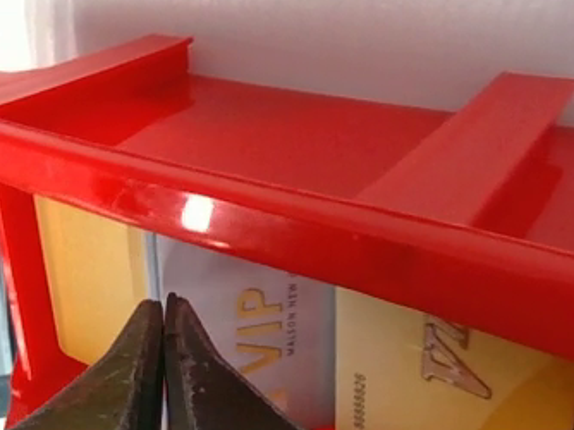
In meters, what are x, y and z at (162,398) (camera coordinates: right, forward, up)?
(-0.017, 0.089, -0.025)

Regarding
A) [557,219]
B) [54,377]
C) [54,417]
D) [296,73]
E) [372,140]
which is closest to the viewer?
[54,417]

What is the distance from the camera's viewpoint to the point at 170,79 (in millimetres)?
173

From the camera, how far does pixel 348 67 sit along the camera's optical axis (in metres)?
0.159

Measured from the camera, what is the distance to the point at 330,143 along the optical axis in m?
0.135

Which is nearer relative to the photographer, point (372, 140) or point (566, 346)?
point (566, 346)

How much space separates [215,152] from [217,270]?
0.030 m

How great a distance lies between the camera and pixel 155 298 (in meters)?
0.151

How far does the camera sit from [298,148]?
13.2 centimetres

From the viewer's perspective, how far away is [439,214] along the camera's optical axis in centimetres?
9.4

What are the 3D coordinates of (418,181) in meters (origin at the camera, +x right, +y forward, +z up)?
(0.019, 0.102, 0.005)

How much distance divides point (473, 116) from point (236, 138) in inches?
1.75

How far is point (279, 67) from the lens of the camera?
0.168 metres

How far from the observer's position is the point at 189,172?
0.099 metres

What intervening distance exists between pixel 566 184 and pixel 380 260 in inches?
1.89

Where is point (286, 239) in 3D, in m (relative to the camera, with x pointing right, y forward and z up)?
(0.000, 0.092, -0.003)

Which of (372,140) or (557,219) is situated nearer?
(557,219)

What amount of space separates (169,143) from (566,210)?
70mm

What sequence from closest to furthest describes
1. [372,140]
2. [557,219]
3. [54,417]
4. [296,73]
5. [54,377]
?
1. [54,417]
2. [557,219]
3. [372,140]
4. [296,73]
5. [54,377]

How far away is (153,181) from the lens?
10.1 centimetres

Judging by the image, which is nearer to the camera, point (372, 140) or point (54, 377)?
point (372, 140)

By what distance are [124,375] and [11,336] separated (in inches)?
7.47

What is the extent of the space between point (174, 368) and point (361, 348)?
0.148 ft
